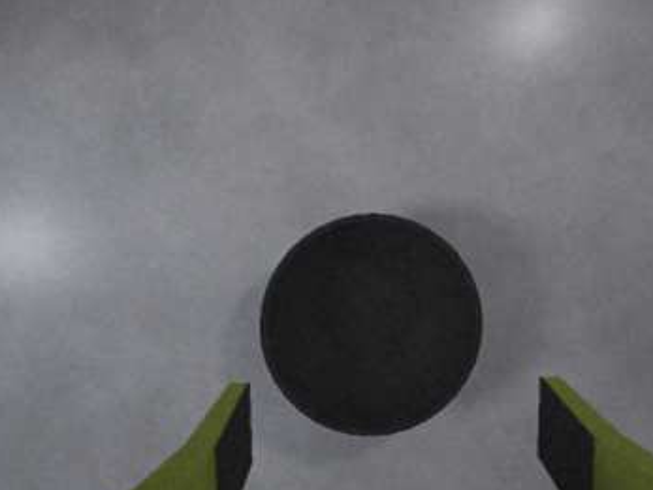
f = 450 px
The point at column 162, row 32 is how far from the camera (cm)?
approximately 23.9 centimetres
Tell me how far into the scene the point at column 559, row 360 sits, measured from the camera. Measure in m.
approximately 0.245 metres
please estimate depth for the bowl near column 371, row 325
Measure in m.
approximately 0.244 metres
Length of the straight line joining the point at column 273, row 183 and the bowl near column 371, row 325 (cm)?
approximately 9.1 centimetres
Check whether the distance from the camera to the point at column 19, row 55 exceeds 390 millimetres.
no
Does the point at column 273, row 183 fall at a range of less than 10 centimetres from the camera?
no
